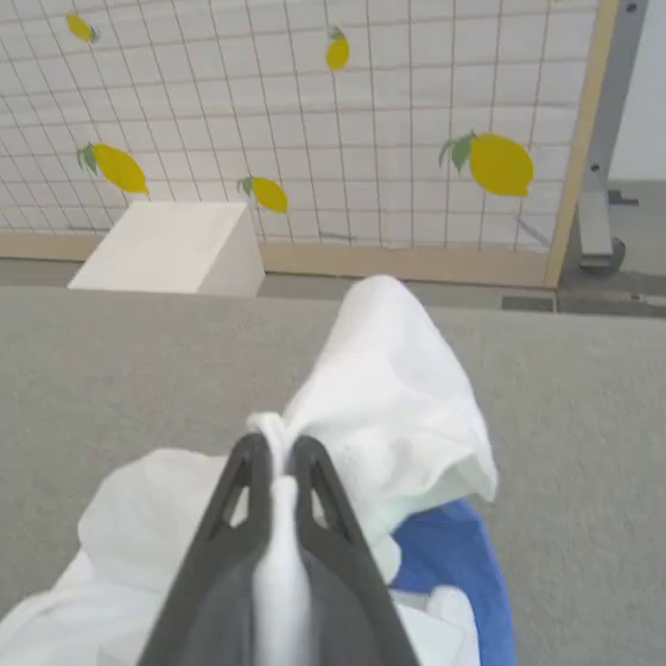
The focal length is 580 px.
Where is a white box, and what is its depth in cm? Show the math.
Position in the image: (176, 248)
Edges: (97, 247), (259, 249)
Size in pixels = √((259 − 97)² + (249 − 247)²) = 162 px
Real size ≈ 26.0 cm
Depth = focal length × real size / size in pixels = 580 × 26.0 / 162 = 93.1 cm
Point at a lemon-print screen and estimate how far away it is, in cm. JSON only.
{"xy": [270, 88], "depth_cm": 77.1}
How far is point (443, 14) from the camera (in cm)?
64.1
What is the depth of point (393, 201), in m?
0.841
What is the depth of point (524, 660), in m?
0.238
